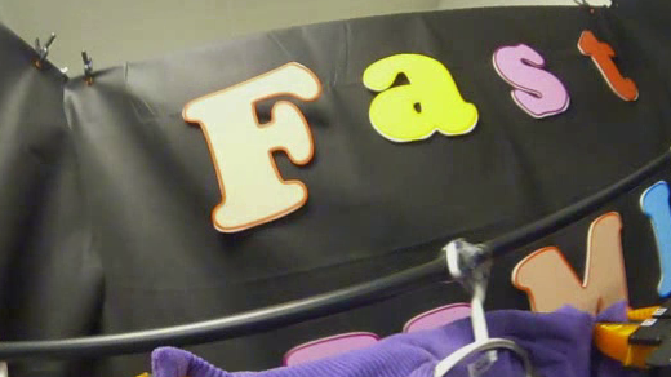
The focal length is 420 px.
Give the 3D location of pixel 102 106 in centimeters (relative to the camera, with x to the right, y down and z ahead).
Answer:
(-47.8, -20.2, 74.8)

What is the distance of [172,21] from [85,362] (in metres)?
1.842

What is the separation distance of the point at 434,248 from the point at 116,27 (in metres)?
1.825

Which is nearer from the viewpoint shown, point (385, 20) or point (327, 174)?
point (327, 174)

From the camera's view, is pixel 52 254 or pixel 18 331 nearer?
pixel 18 331

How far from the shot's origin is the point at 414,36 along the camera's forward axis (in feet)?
2.986

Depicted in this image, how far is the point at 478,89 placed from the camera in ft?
2.766

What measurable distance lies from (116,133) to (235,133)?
244mm

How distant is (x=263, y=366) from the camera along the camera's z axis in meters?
0.556

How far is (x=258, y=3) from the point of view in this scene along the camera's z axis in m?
1.825

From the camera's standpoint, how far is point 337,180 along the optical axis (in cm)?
71.1

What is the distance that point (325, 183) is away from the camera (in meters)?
0.706

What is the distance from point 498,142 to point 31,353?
81.4cm

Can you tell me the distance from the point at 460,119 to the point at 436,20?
0.350 m

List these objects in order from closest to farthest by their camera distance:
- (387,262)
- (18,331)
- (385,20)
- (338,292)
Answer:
(338,292)
(18,331)
(387,262)
(385,20)

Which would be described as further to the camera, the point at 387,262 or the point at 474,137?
the point at 474,137

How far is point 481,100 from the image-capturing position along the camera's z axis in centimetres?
82.9

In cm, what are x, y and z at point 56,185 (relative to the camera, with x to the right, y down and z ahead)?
(-44.1, -0.4, 54.7)

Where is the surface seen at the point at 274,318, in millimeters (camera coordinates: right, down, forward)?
(-33, 91, 246)

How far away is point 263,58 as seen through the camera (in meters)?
0.844

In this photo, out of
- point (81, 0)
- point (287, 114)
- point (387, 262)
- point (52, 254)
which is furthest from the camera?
point (81, 0)

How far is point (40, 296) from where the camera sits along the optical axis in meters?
0.408

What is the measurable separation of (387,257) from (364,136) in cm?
25.3
